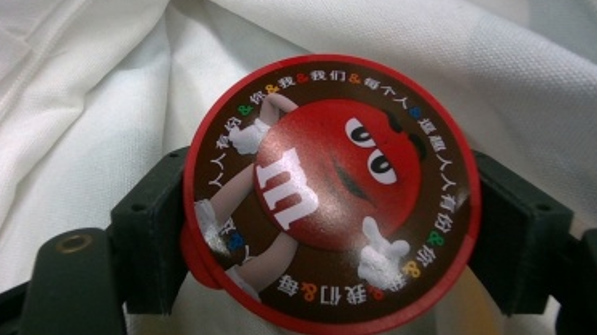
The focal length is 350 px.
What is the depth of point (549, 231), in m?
0.064
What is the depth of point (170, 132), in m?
0.156
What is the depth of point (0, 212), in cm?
11.6
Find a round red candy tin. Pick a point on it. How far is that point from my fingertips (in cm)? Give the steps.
Where the fingertips would meet: pixel (320, 170), depth ~ 11.2 cm
Round red candy tin: pixel (333, 193), depth ~ 6.2 cm
Ahead = object depth - fingertip depth = 6.2 - 11.2 = -5.0 cm
Right of the fingertips ~ -0.2 cm
Down from the fingertips ~ 0.0 cm
Straight-line distance = sqrt(ahead**2 + right**2 + down**2) = sqrt((-5.0)**2 + (-0.2)**2 + 0.0**2) = 5.0 cm
